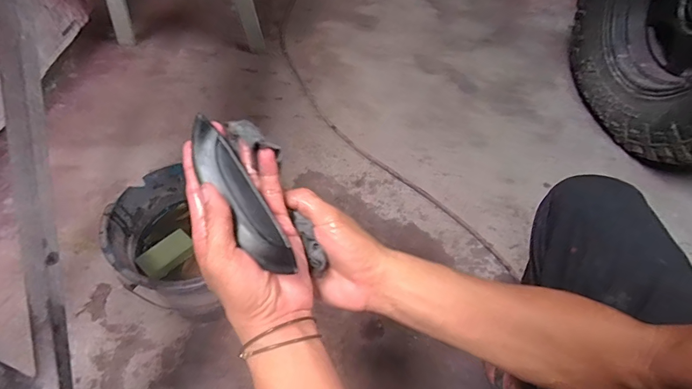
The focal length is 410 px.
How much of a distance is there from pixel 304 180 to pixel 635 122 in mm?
938

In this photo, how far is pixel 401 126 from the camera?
1248 millimetres

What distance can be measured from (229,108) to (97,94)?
40.2 centimetres

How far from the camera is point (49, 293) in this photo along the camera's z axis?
0.45m

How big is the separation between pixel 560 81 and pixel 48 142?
1607mm

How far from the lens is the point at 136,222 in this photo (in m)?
0.77

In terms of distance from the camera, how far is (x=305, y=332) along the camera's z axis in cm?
33.6

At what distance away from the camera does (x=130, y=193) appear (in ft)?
2.45

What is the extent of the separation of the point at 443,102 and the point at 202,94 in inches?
30.35

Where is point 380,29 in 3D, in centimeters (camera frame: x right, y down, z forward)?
(12.7, -61.1, 151.0)

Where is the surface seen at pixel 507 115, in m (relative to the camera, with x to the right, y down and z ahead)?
(0.521, -0.254, 1.315)

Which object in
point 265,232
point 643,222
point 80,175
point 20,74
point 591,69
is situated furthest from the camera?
point 591,69

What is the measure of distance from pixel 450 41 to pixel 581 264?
1219 mm

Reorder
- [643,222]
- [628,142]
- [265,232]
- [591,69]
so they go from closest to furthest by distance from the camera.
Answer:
[265,232]
[643,222]
[628,142]
[591,69]

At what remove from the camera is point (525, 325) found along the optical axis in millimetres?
357

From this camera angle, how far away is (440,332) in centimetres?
37.8

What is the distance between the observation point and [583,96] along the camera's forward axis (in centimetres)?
134.4

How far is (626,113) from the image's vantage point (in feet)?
3.85

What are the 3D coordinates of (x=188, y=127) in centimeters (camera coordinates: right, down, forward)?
(-45.2, -19.2, 116.8)

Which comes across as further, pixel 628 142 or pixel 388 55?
pixel 388 55

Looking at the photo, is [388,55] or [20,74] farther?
[388,55]

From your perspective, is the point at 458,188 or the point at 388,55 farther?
the point at 388,55

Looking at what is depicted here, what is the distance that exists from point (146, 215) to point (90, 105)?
2.083 ft
